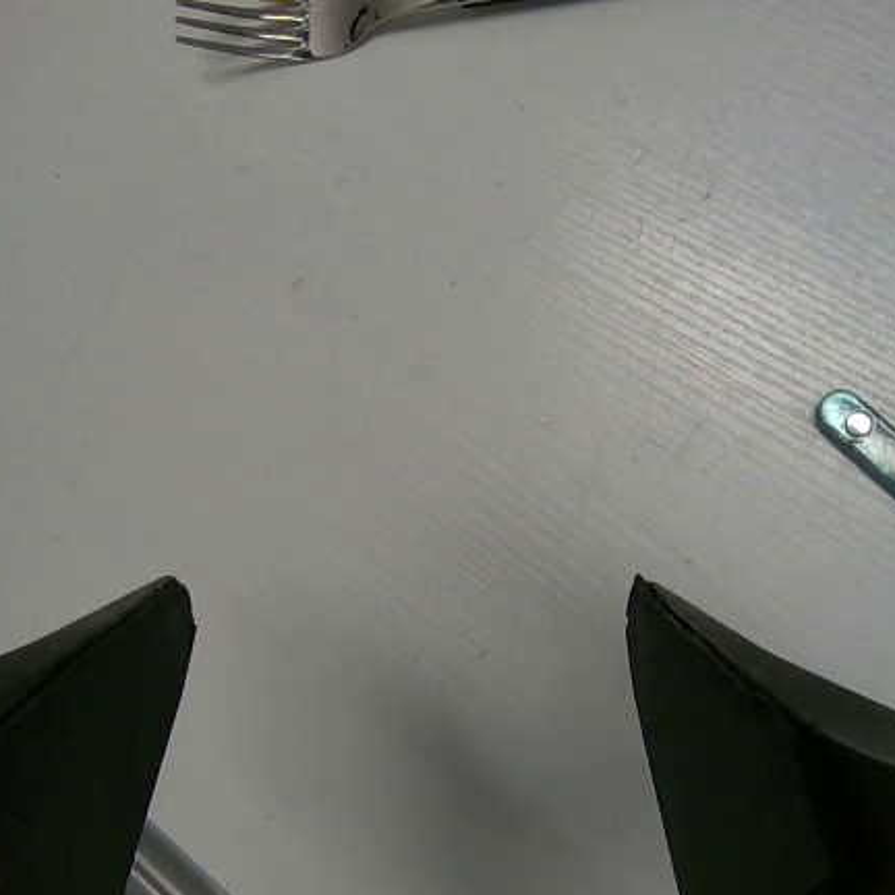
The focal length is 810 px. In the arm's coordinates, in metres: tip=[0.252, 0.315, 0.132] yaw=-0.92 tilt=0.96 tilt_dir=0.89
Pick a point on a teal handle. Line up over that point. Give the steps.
Teal handle: pixel (852, 425)
Going straight down, the gripper lands at: (541, 573)
Error right in the picture ≈ 0.091 m
Error up in the picture ≈ 0.044 m
Picture right, in the arm's axes = (cos(yaw), sin(yaw)) = (cos(-0.92), sin(-0.92)) = (0.606, -0.796)
Picture up, in the arm's axes = (-sin(yaw), cos(yaw)) = (0.796, 0.606)
Move = error right × picture right + error up × picture up = 0.091 × (0.606, -0.796) + 0.044 × (0.796, 0.606) = (0.090, -0.046) m
Target = tip + move = (0.252, 0.315) + (0.090, -0.046) = (0.342, 0.269) m
Distance to move = √(0.090² + (-0.046)²) = 0.101 m
Lined up before moving (within 0.02 m)? 0.101 ≥ 0.02, so no
